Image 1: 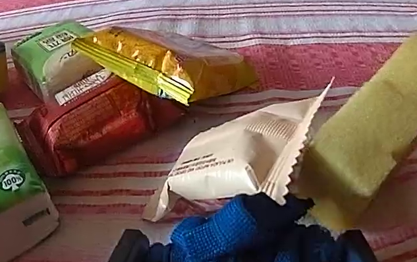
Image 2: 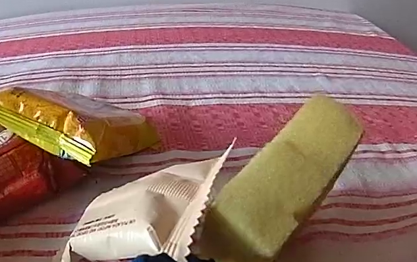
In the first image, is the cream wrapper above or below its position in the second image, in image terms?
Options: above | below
above
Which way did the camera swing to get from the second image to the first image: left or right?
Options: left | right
left
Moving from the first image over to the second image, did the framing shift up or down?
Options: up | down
up
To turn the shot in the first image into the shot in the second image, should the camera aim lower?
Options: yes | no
no
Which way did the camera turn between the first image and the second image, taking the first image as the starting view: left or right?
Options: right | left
right
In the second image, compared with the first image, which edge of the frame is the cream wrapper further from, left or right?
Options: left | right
right
